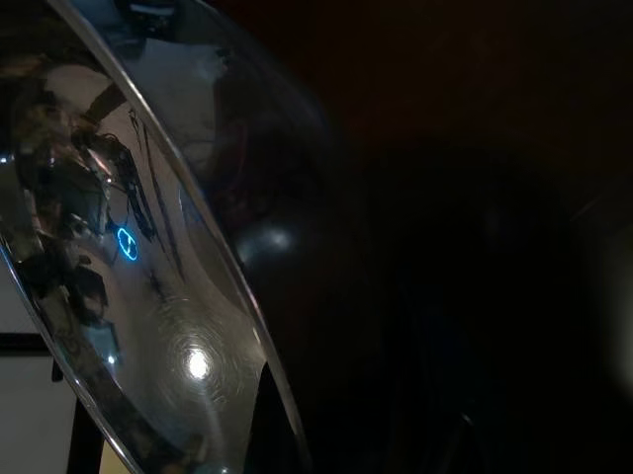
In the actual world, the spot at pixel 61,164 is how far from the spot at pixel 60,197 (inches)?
0.7 inches
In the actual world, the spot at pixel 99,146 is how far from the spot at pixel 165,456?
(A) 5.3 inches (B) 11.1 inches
A
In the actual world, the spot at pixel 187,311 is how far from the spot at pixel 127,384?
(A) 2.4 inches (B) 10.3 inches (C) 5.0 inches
A
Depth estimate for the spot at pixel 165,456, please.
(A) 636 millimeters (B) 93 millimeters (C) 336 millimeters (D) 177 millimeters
D
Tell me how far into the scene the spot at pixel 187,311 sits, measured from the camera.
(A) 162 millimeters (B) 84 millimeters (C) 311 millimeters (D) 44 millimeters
A
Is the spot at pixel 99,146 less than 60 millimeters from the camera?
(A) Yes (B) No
B
